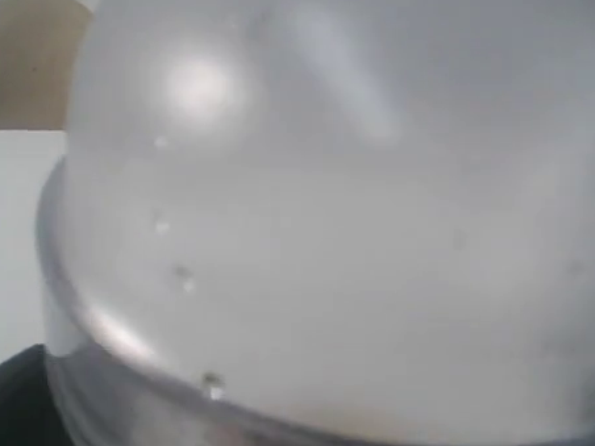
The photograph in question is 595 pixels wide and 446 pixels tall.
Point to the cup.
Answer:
[390, 187]

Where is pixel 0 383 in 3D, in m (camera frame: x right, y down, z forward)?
(-0.044, 0.024, 0.099)

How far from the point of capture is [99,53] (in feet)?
1.436

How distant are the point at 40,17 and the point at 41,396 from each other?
386mm

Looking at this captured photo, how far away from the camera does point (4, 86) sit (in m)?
0.453

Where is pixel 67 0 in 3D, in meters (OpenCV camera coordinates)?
(-0.149, -0.145, 0.427)

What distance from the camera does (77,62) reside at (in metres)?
0.451

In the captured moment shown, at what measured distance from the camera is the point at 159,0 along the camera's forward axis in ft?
1.388

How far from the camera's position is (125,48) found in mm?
428

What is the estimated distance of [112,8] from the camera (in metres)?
0.432

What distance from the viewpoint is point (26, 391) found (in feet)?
0.329

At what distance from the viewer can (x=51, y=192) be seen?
14.62 inches
